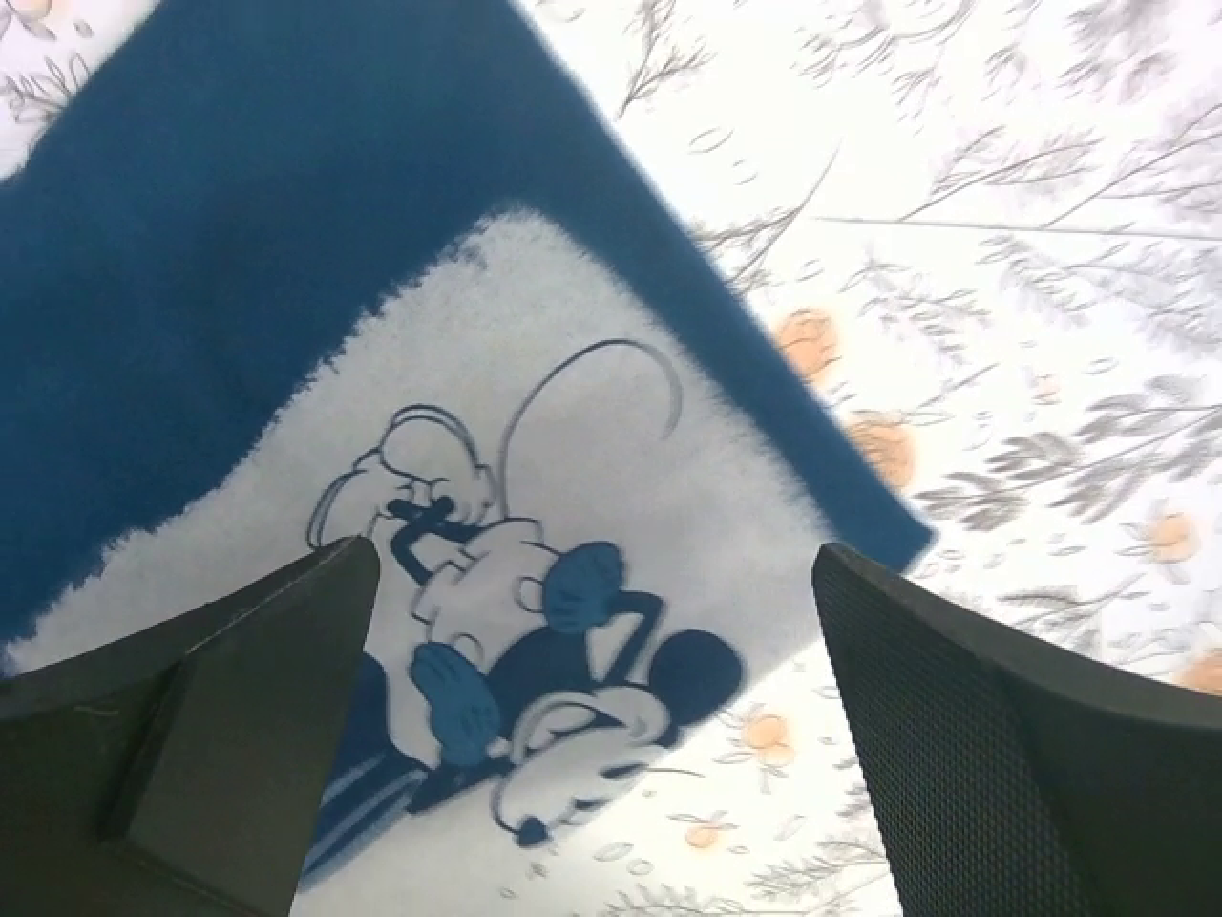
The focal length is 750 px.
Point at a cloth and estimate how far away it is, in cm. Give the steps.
Position in the image: (363, 285)
Endpoints: (53, 119), (657, 760)
Size in the image = √((657 - 53)² + (760 - 119)²) = 881 px
Actual size ≈ 20.3 cm
Depth = focal length × actual size / size in the image = 750 × 20.3 / 881 = 17.3 cm
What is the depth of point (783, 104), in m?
0.180
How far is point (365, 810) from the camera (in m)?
0.185
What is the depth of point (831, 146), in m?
0.184
